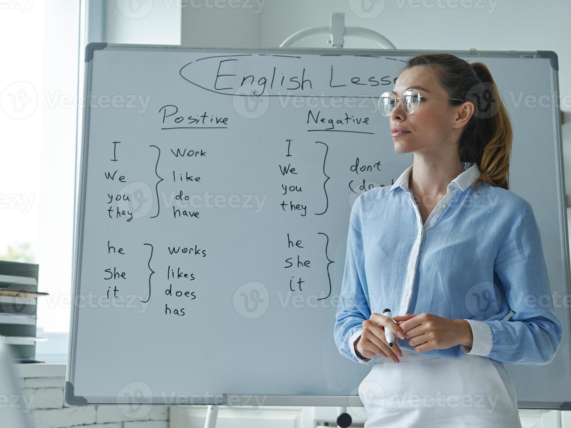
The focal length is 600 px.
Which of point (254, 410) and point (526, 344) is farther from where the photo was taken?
point (254, 410)

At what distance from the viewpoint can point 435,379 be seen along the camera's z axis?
1240 mm

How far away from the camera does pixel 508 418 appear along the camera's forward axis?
3.99ft

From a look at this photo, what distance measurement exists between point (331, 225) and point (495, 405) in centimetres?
62

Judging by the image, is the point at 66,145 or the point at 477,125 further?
the point at 66,145

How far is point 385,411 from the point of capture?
1.25 meters

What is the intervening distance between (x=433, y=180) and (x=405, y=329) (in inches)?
15.8

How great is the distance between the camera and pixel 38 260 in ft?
7.58

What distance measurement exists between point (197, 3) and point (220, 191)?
1263 mm

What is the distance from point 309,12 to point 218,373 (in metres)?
1.87

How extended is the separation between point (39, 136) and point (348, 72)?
132cm

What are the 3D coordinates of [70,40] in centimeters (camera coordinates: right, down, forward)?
(-91, -73, 254)

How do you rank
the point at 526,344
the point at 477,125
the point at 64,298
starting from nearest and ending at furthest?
the point at 526,344 < the point at 477,125 < the point at 64,298

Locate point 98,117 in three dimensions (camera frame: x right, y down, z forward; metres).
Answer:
(-0.51, -0.27, 1.66)

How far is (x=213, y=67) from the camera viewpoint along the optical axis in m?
1.68

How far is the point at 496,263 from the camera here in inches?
51.2

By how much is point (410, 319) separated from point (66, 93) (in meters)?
1.85

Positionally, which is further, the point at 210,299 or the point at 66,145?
the point at 66,145

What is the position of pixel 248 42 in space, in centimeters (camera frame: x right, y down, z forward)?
(-17, -79, 276)

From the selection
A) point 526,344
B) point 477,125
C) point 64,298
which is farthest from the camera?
point 64,298

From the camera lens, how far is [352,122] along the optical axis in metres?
1.67

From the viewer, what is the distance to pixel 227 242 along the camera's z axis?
1.60 m

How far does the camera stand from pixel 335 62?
5.53ft
